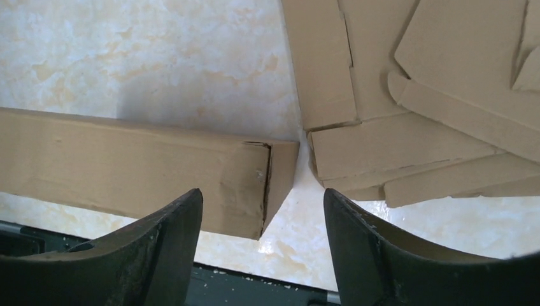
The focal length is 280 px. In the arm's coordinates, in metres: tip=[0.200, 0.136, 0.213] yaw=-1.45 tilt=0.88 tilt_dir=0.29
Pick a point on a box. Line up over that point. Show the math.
Box: pixel (111, 166)
Where the gripper would land: (270, 187)
Error right in the image ≈ -0.110 m
Error up in the image ≈ 0.011 m
Image right, in the arm's axes = (cos(yaw), sin(yaw)) = (cos(-1.45), sin(-1.45)) = (0.121, -0.993)
Image up, in the arm's axes = (-sin(yaw), cos(yaw)) = (0.993, 0.121)
Move = error right × image right + error up × image up = -0.110 × (0.121, -0.993) + 0.011 × (0.993, 0.121) = (-0.002, 0.111) m
New position = tip + move = (0.200, 0.136) + (-0.002, 0.111) = (0.198, 0.247) m
Length of the move = √((-0.002)² + 0.111²) = 0.111 m
Lined up before moving (within 0.02 m)? 0.111 ≥ 0.02, so no
